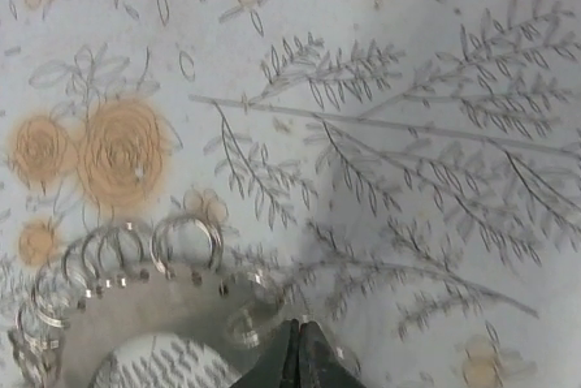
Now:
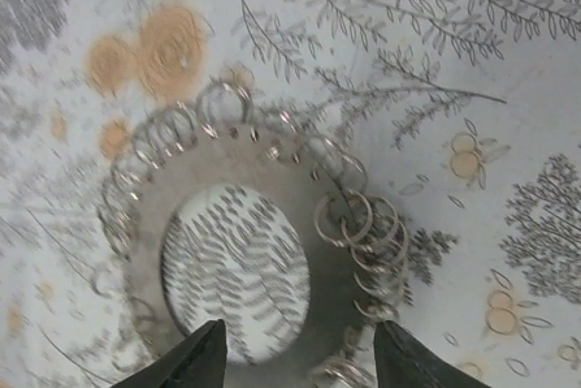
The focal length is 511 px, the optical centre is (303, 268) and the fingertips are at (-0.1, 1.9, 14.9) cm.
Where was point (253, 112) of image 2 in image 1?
[224, 255]
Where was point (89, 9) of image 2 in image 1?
[20, 77]
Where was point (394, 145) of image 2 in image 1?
[396, 333]
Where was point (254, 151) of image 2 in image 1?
[219, 305]
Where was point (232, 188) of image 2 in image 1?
[186, 338]
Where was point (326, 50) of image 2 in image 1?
[324, 201]
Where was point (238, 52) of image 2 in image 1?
[211, 177]
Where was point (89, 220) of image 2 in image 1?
out of view
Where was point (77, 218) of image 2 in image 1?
out of view
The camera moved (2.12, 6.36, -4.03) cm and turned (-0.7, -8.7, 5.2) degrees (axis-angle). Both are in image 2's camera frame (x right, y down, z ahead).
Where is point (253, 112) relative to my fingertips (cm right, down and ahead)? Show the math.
Match in image 1: (224, 255)
Lens distortion: small
With the camera's turn undone = (224, 255) rotated by (0.7, 8.7, -5.2) degrees = (301, 253)
Shift in y = 253 - 112 = 141 px
Pixels from centre = 253 - 268 = -15 px
Depth = (focal length · move down - pixels from centre · move ahead) / shift = (511 · 6.36 - (-15) · (-4.03)) / 141 = (3249.96 - 60.45) / 141 = 3189.51 / 141 = 22.6 cm
Right of the camera = (x - centre x) · depth / focal length = (253 - 303) · 22.6 / 511 = -2.2 cm
Down from the camera = (y - centre y) · depth / focal length = (112 - 268) · 22.6 / 511 = -6.9 cm
From the fingertips = (right, down, depth) - fingertips = (-2.2, -6.9, 22.6) - (-0.1, 1.9, 14.9) = (-2.1, -8.8, 7.7) cm
Would the fingertips close on that exact spot? no
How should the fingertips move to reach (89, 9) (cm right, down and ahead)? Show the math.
Match in image 1: (20, 77)
Lens distortion: small
With the camera's turn undone = (20, 77) rotated by (0.7, 8.7, -5.2) degrees = (98, 105)
Shift in y = 105 - 9 = 96 px
Pixels from centre = 105 - 268 = -163 px
Depth = (focal length · move down - pixels from centre · move ahead) / shift = (511 · 6.36 - (-163) · (-4.03)) / 96 = (3249.96 - 656.89) / 96 = 2593.07 / 96 = 27.0 cm
Right of the camera ≈ -11.5 cm
Down from the camera ≈ -13.9 cm
From the fingertips = (right, down, depth) - fingertips = (-11.5, -13.9, 27.0) - (-0.1, 1.9, 14.9) = (-11.4, -15.8, 12.1) cm
Would the fingertips close on that exact spot? no
